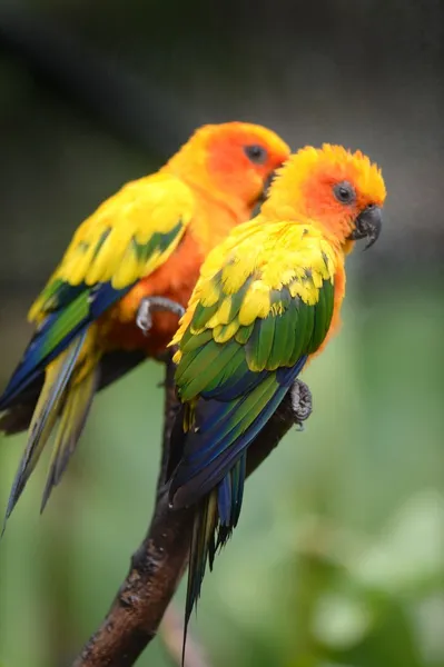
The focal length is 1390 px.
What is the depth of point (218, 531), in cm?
67.8
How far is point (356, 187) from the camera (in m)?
0.76
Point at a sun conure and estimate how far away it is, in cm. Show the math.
Pixel: (263, 328)
Opposite edges: (186, 625), (336, 148)
Apparent size = √((336 - 186)² + (625 - 148)²) = 500 px
Actual size ≈ 25.6 cm
Distance = focal length × actual size / apparent size = 1390 × 25.6 / 500 = 71.2 cm
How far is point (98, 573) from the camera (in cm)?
104.1
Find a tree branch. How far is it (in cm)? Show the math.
Pixel: (168, 546)
Opposite edges: (95, 666), (297, 381)
Apparent size = √((297 - 95)² + (666 - 381)²) = 349 px
Actual size ≈ 19.2 cm
Distance = focal length × actual size / apparent size = 1390 × 19.2 / 349 = 76.5 cm
